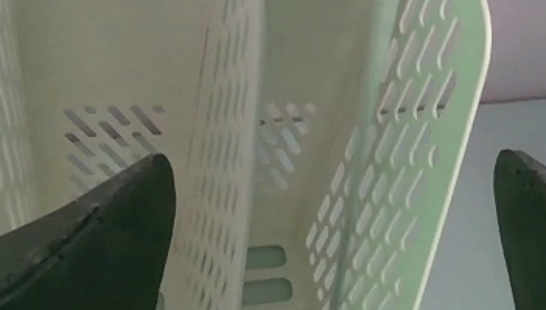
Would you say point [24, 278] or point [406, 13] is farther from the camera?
point [406, 13]

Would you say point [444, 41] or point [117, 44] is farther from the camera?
point [117, 44]

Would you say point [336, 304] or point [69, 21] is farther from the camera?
point [336, 304]

